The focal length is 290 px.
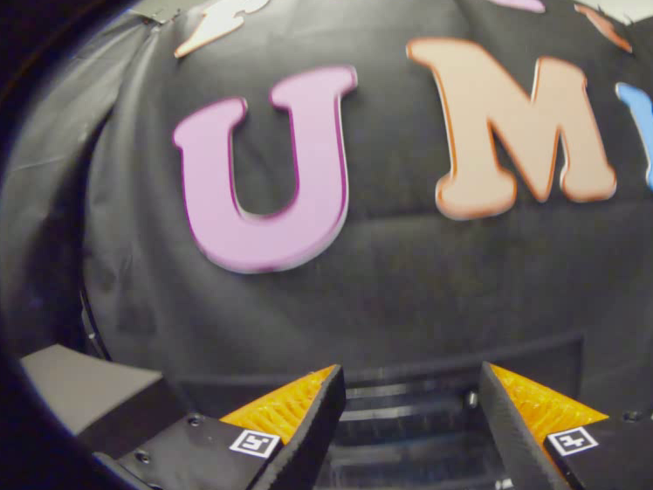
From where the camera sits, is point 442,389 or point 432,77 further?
point 432,77

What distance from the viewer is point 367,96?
1.134ft

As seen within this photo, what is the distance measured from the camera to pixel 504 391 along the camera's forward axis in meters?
0.087

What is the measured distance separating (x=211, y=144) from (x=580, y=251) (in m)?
0.595

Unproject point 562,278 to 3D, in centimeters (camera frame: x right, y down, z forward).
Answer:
(33.2, 5.3, 30.4)

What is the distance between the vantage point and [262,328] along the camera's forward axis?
41.1 centimetres

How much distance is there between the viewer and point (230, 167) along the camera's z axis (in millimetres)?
399

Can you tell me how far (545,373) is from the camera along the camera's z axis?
14.9 cm

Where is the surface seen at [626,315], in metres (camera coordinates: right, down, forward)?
(0.504, 0.142, 0.274)

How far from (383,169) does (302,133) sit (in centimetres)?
12.6

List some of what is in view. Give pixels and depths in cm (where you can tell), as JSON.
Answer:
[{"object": "black cloth wall", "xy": [413, 283], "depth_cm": 35.2}, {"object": "half-hidden washing machine", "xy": [413, 458]}]

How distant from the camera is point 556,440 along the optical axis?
4.3 centimetres

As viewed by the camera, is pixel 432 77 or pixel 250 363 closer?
pixel 432 77

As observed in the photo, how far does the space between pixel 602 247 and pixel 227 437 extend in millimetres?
502

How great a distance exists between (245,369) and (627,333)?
2.267ft

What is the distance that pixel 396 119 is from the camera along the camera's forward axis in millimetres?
339

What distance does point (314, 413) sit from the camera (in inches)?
3.72
